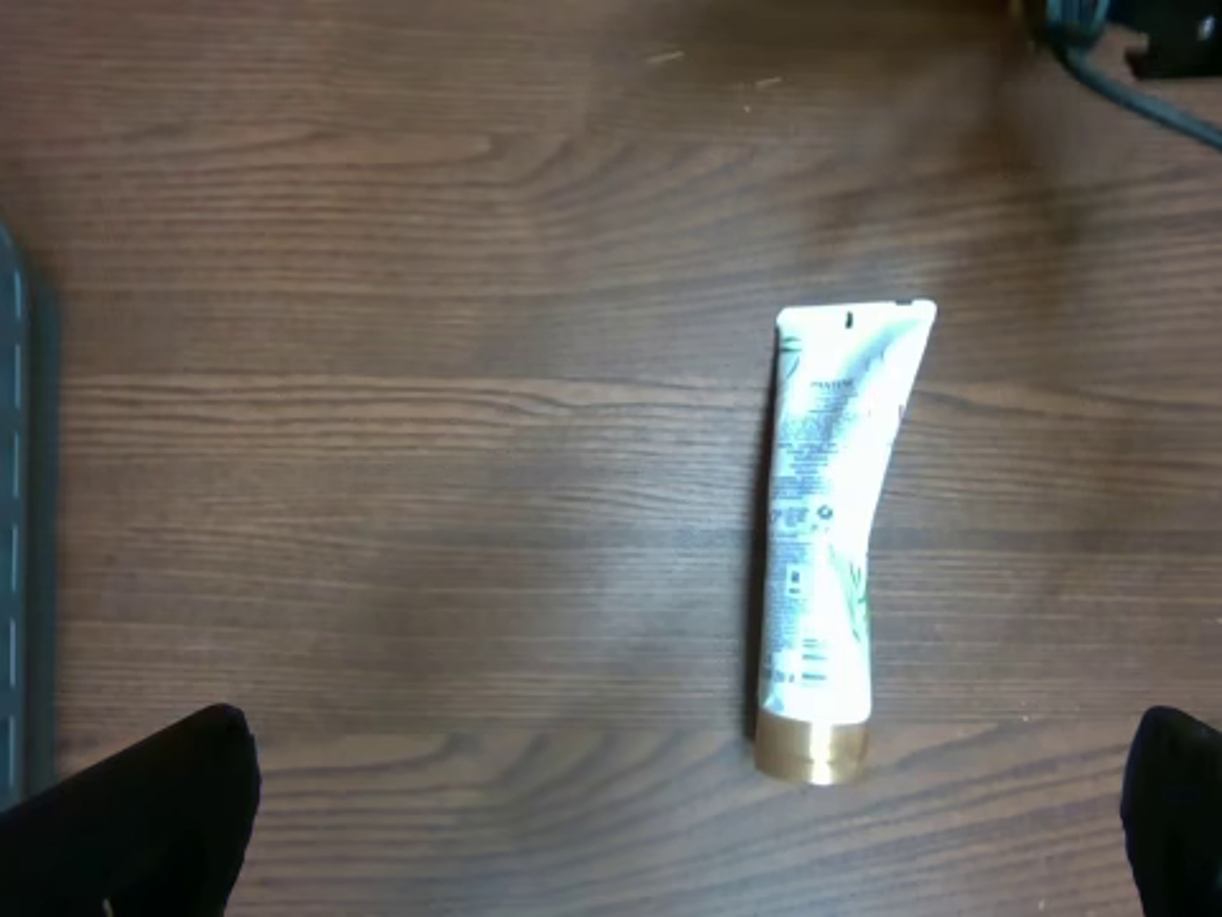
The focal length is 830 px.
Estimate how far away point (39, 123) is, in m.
0.393
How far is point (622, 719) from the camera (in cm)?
37.7
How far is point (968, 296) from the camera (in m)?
0.416
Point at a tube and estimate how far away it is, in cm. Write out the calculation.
Location: (851, 345)
Edges: (831, 782), (857, 306)
Size in the image = sqrt((857 - 831)^2 + (782 - 306)^2) = 477 px
Physical size ≈ 20.7 cm
Depth = focal length * physical size / size in the image = 830 * 20.7 / 477 = 36.0 cm
